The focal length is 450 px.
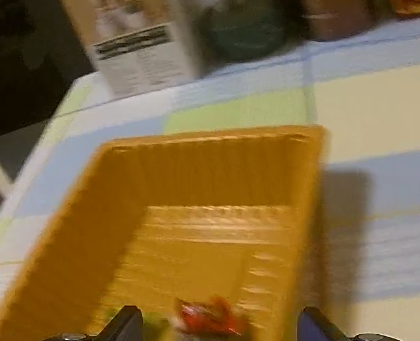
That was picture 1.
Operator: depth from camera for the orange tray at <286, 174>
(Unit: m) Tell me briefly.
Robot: Roughly 0.366 metres.
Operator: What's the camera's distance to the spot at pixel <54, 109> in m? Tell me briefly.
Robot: Roughly 0.912 metres from the viewpoint.
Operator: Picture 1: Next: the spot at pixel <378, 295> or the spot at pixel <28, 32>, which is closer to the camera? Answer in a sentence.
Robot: The closer one is the spot at pixel <378, 295>.
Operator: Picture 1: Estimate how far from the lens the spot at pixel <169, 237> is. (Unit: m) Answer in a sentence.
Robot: The camera is 0.400 metres from the spot at pixel <169, 237>.
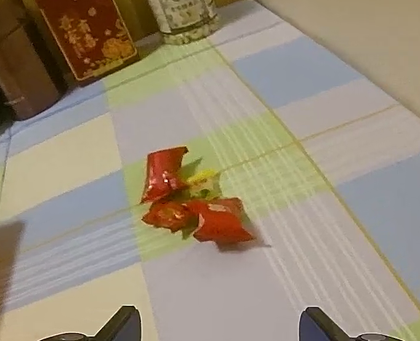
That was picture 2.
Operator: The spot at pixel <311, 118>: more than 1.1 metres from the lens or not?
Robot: no
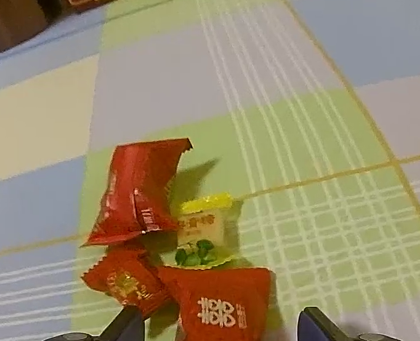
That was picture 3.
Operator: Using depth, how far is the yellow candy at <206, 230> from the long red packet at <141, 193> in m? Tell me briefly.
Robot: 0.035 metres or so.
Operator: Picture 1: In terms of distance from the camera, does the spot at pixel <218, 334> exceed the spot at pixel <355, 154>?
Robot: no
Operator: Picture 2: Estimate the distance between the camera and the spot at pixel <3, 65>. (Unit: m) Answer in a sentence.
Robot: The spot at pixel <3, 65> sits about 0.643 metres away.
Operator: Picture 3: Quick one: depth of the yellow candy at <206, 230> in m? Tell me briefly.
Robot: Estimated at 0.211 metres.
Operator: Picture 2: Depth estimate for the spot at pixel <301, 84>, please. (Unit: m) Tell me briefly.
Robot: Approximately 0.521 metres.
